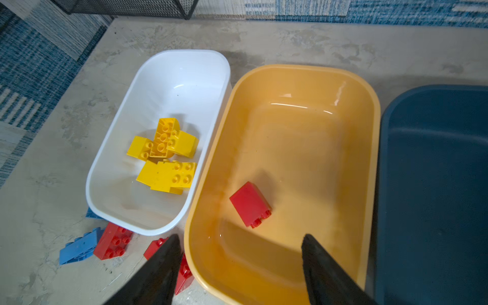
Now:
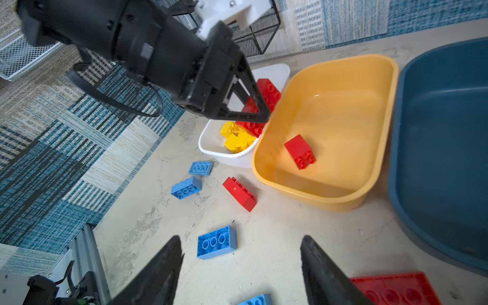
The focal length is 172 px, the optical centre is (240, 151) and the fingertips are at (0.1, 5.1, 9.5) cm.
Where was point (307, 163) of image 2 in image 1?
[262, 217]
